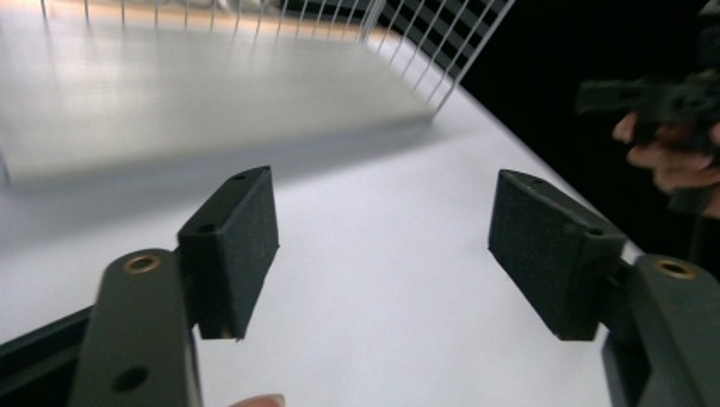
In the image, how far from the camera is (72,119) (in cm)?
21.8

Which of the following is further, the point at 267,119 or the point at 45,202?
the point at 267,119

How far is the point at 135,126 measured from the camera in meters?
0.23

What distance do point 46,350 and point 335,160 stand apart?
271 mm

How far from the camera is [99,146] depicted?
0.21m

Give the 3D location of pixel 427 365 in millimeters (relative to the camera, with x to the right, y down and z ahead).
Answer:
(42, 100, 225)

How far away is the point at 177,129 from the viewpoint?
0.25 metres

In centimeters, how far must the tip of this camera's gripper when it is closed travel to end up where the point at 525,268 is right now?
3.9

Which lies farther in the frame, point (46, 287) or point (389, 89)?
point (389, 89)

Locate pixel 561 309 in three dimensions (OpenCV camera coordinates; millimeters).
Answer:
(44, 23, 80)

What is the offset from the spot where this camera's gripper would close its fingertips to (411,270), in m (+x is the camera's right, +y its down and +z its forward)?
(0.029, 0.044, 0.161)

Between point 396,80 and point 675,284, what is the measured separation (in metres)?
0.43

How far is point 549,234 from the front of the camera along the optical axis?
84mm

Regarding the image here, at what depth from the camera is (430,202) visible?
34.1cm

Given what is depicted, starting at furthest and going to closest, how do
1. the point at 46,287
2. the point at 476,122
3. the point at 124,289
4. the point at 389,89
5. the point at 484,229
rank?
1. the point at 476,122
2. the point at 389,89
3. the point at 484,229
4. the point at 46,287
5. the point at 124,289

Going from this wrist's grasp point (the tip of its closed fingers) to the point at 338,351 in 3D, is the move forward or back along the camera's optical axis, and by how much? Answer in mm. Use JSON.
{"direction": "forward", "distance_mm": 95}

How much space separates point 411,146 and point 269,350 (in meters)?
0.27

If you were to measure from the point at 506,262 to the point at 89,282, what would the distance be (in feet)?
0.62

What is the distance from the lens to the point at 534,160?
52.3cm

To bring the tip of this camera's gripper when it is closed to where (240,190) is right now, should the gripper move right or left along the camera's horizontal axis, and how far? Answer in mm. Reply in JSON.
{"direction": "left", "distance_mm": 40}

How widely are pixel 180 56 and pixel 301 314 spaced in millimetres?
239

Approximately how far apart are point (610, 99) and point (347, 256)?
0.25m

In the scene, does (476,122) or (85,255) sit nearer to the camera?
(85,255)

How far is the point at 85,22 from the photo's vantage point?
28.4 centimetres

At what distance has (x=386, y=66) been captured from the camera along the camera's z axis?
1.576ft

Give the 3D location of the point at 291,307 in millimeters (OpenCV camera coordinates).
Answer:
(-39, 61, 213)

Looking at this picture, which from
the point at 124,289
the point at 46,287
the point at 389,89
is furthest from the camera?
the point at 389,89
